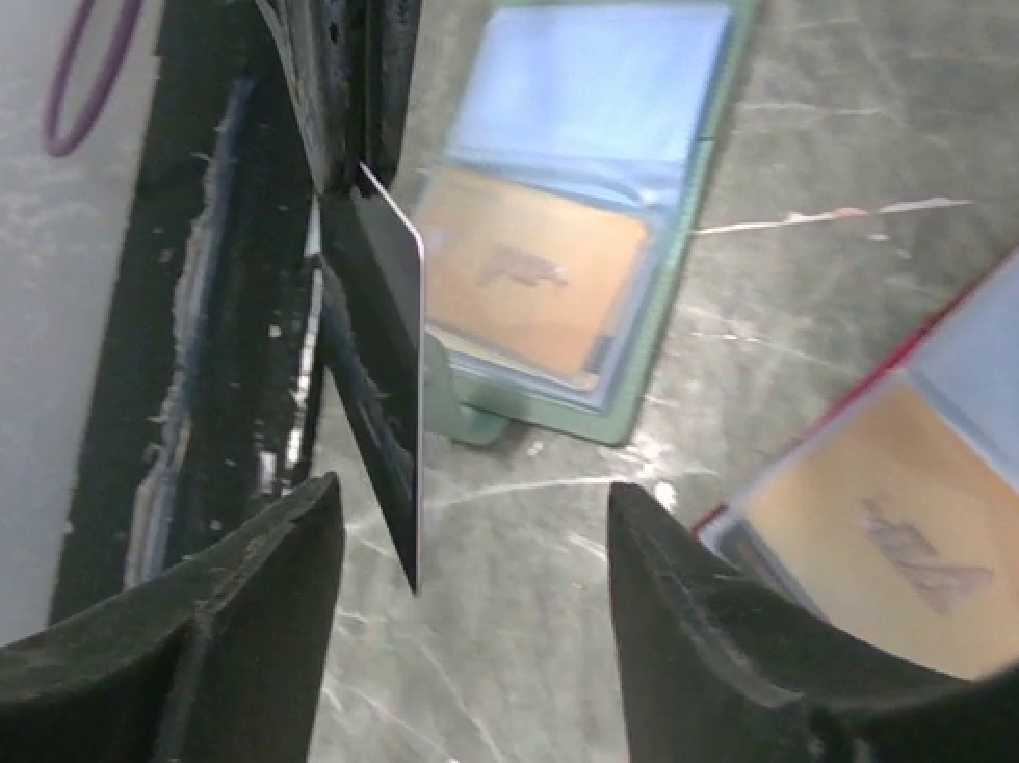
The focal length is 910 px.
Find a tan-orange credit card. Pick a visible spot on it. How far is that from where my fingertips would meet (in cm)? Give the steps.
Where the fingertips would meet: pixel (469, 504), depth ≈ 14.9 cm
Tan-orange credit card: pixel (535, 254), depth ≈ 30.0 cm
Forward = object depth − fingertip depth = 30.0 − 14.9 = 15.1 cm
Right of the fingertips ≈ 1.6 cm
Down from the fingertips ≈ -6.4 cm
Distance = √(forward² + right² + down²) = √(15.1² + 1.6² + (-6.4)²) = 16.5 cm
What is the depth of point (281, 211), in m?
0.372
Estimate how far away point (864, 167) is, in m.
0.266
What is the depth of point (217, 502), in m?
0.347
